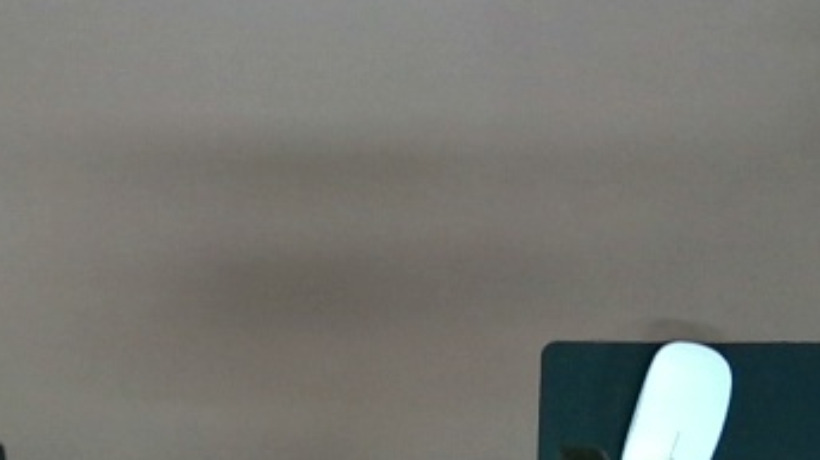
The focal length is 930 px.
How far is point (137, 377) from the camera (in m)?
0.657
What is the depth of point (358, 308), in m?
0.639
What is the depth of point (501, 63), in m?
0.602
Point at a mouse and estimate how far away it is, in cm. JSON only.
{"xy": [690, 382], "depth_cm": 62.1}
